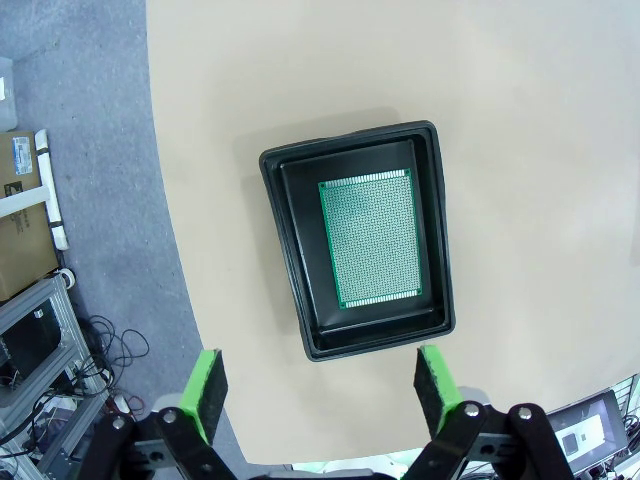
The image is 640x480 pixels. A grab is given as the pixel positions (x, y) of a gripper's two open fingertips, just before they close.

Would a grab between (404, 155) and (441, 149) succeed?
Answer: No

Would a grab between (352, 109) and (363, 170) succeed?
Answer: Yes

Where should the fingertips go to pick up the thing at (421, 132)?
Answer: [[414, 233], [450, 226]]

